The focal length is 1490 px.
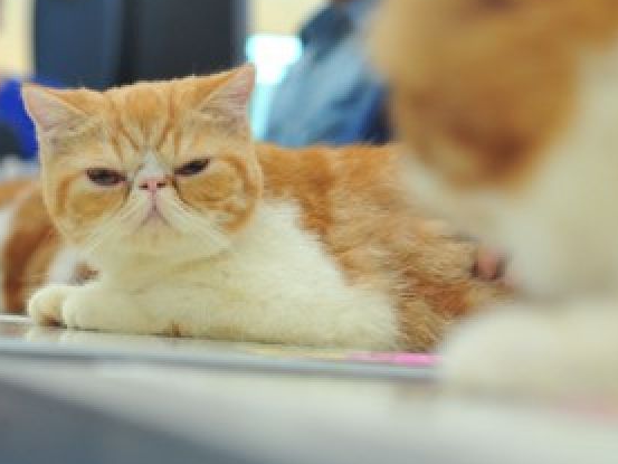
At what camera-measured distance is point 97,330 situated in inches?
41.2

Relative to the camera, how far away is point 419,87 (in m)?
0.52

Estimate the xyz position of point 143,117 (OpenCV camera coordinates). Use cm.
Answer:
(-11, -8, 105)

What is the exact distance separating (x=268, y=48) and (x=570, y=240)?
120 cm

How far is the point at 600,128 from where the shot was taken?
0.47 metres

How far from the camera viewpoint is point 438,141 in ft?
1.68

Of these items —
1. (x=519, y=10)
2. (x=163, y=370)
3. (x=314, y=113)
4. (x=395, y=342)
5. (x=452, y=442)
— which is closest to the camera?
(x=452, y=442)

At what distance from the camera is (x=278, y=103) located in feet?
4.40

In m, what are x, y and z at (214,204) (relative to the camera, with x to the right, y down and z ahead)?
(-0.06, -0.02, 1.02)

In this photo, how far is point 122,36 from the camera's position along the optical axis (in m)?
1.28

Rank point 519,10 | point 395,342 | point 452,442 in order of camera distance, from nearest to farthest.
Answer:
point 452,442, point 519,10, point 395,342

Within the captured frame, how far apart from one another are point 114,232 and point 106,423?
1.92 ft

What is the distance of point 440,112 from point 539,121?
0.05m

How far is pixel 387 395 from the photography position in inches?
19.4

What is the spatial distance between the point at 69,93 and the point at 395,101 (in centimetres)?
56

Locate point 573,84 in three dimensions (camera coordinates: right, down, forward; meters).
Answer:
(0.08, -0.05, 0.46)

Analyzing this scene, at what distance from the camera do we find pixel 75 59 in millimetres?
1371

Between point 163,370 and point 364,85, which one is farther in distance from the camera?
point 364,85

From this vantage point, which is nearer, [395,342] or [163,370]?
[163,370]

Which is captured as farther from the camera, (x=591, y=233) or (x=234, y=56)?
(x=234, y=56)

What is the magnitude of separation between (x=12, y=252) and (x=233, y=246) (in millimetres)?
486

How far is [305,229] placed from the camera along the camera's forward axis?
3.42 feet

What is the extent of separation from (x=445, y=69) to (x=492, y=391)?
0.11 meters
